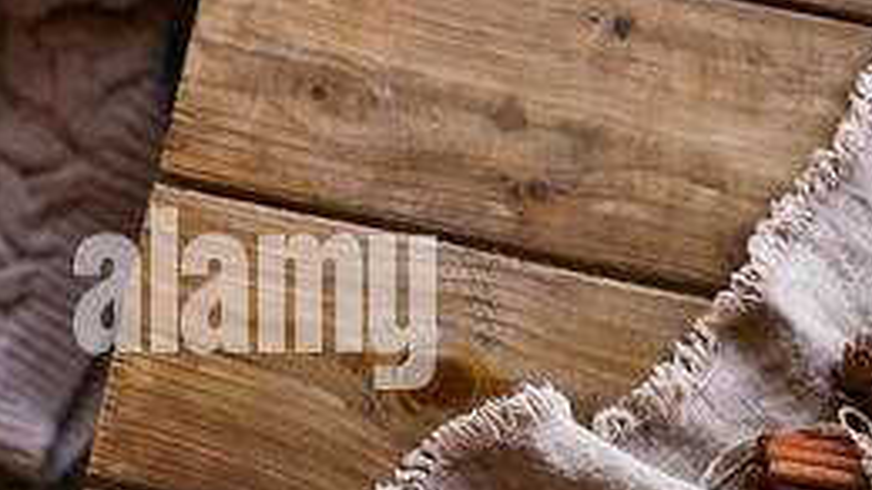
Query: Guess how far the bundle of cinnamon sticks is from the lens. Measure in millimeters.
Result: Roughly 856 millimeters
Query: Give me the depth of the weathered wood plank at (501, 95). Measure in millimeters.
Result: Roughly 868 millimeters
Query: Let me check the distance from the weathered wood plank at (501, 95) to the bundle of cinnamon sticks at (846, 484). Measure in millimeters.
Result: Roughly 202 millimeters
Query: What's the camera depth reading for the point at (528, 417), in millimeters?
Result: Roughly 857 millimeters
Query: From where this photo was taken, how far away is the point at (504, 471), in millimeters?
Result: Roughly 867 millimeters
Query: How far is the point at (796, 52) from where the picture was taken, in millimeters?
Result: Roughly 885 millimeters
